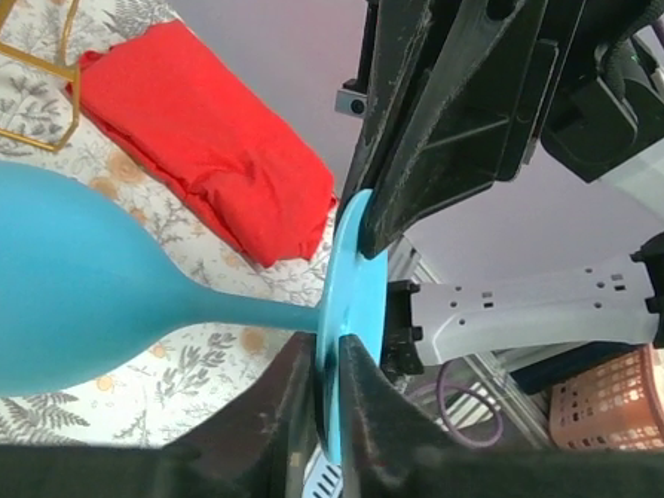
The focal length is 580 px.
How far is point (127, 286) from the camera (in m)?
0.161
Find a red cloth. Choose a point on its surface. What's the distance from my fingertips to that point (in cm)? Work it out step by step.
Where the fingertips would meet: pixel (316, 345), depth: about 14.9 cm
Red cloth: pixel (158, 92), depth: about 60.3 cm
Ahead = object depth - fingertip depth = 60.3 - 14.9 = 45.4 cm
Right of the fingertips: about -17.8 cm
Down from the fingertips: about -20.7 cm
Total distance = sqrt(ahead^2 + right^2 + down^2) = sqrt(45.4^2 + (-17.8)^2 + (-20.7)^2) = 53.0 cm
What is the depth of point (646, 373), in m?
0.808
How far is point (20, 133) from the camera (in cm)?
50.7
